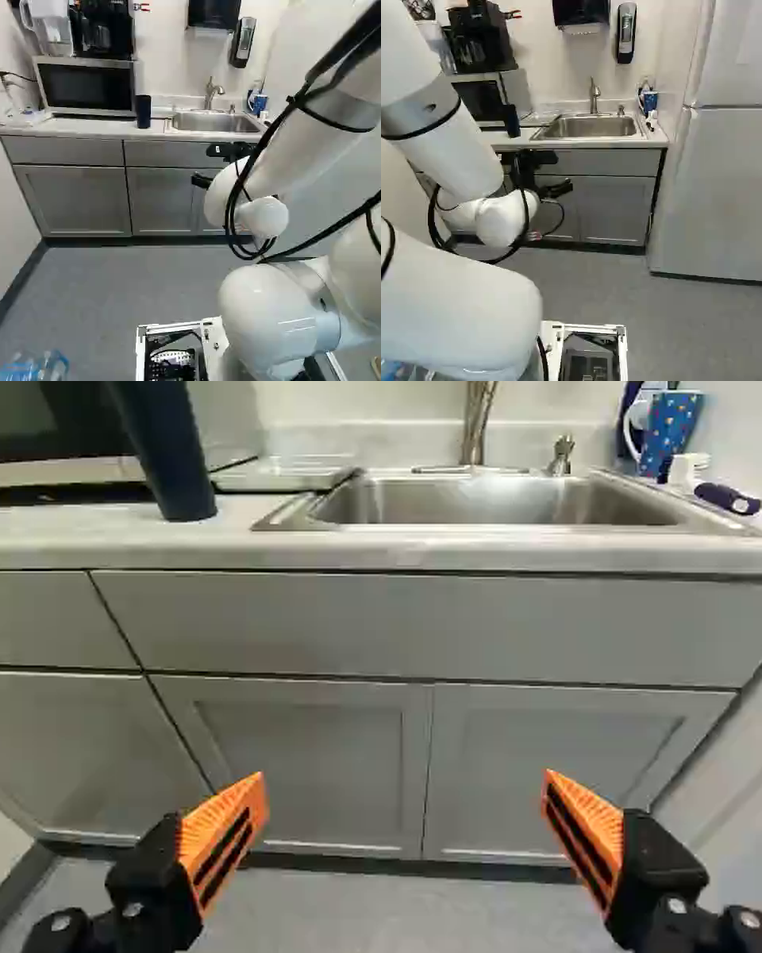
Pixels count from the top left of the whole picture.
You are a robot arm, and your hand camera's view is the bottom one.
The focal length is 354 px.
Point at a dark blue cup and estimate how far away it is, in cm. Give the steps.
Pixel: (170, 445)
Edges: (134, 447), (197, 430)
Apparent size = sqrt((197 - 134)^2 + (447 - 430)^2) = 65 px
True size ≈ 7.7 cm
Depth = focal length * true size / apparent size = 354 * 7.7 / 65 = 41.9 cm
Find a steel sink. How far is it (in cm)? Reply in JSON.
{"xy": [499, 505], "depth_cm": 79.1}
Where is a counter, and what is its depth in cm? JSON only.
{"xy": [403, 554], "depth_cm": 42.7}
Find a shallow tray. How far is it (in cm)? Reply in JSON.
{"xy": [285, 478], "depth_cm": 65.2}
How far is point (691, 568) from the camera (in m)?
0.414
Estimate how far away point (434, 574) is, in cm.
44.0
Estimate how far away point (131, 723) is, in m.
0.607
